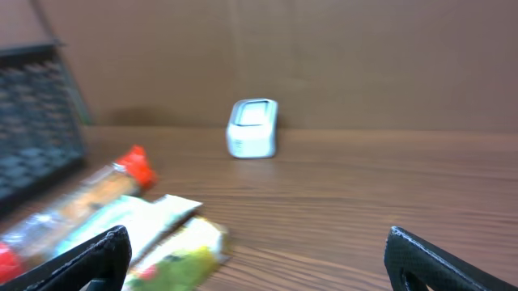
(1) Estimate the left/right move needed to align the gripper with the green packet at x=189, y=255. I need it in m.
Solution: 0.076 metres left
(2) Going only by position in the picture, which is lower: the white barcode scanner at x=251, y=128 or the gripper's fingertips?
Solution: The gripper's fingertips
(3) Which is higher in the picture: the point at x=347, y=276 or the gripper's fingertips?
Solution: The gripper's fingertips
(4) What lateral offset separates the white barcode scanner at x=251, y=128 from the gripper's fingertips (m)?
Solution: 0.014 metres left
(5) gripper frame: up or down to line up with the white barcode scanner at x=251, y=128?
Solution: Down
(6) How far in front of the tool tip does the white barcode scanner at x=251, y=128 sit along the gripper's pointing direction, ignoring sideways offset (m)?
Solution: Approx. 0.429 metres
